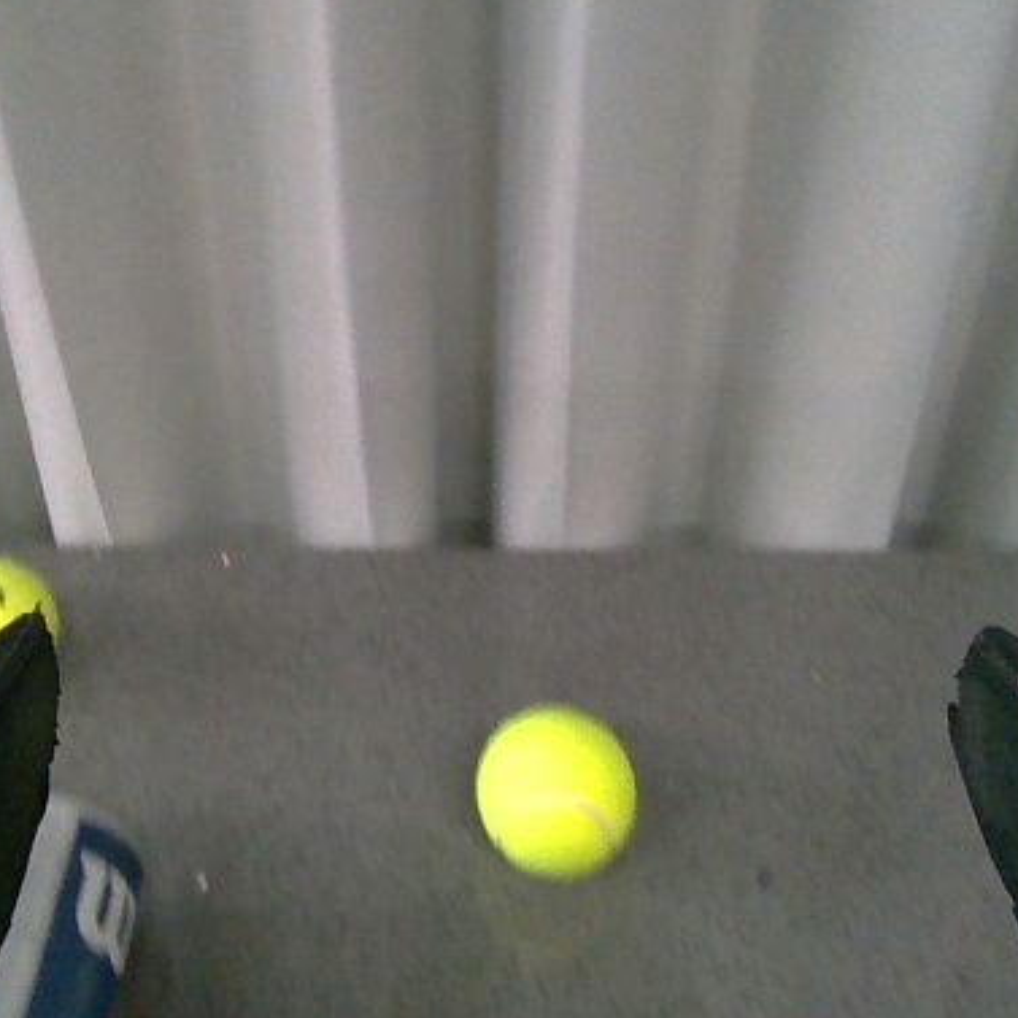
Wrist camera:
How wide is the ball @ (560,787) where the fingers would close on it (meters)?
approximately 0.068m

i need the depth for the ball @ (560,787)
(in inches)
approximately 17.3in

